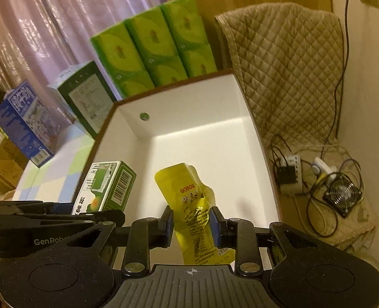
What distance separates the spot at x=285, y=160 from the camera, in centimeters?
61.3 cm
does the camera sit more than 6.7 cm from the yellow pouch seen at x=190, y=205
yes
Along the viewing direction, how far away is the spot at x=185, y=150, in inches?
15.4 in
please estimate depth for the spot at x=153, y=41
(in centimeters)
38.0 cm
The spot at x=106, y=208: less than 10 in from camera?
yes
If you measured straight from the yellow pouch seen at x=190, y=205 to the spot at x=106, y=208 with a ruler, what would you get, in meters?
0.096 m
